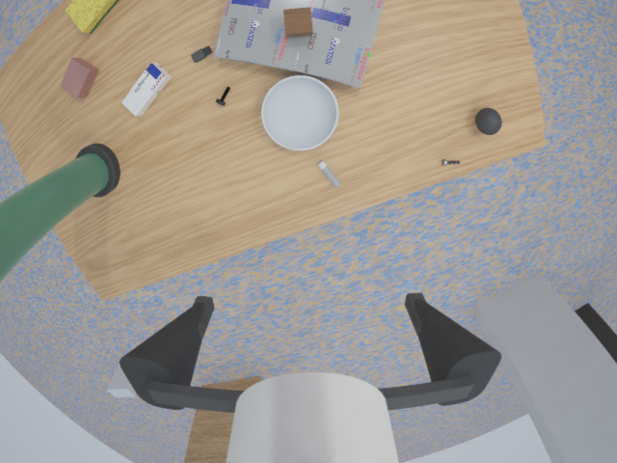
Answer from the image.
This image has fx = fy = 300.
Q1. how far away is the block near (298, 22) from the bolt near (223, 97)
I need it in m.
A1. 0.147 meters

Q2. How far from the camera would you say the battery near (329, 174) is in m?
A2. 0.431 meters

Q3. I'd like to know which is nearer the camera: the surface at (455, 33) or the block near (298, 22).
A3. the block near (298, 22)

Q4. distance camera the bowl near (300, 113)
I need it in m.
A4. 0.395 meters

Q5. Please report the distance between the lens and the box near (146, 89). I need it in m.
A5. 0.350 meters

